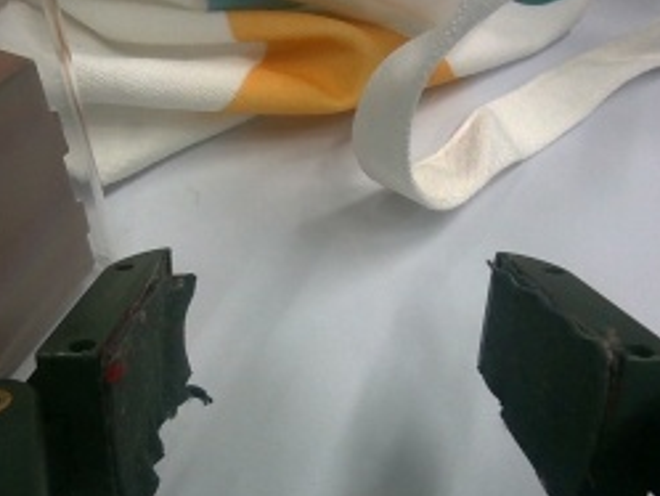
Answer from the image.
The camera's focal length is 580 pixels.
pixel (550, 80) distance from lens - 20.8 cm
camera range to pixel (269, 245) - 15.1 cm
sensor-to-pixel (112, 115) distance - 15.1 cm
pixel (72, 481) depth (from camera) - 6.6 cm
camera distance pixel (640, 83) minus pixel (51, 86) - 12.8 cm
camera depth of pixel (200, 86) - 14.9 cm
